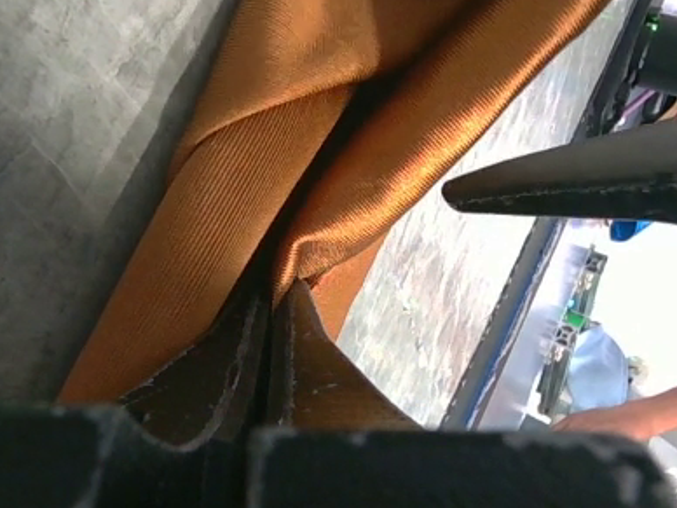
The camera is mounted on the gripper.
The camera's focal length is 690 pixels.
camera range to pixel <318, 280> ... 14.6 centimetres.
camera range to pixel <536, 98> ... 35.1 centimetres.
camera range to pixel <306, 217> ... 12.5 centimetres.
camera range to pixel <491, 254> ... 38.8 centimetres.
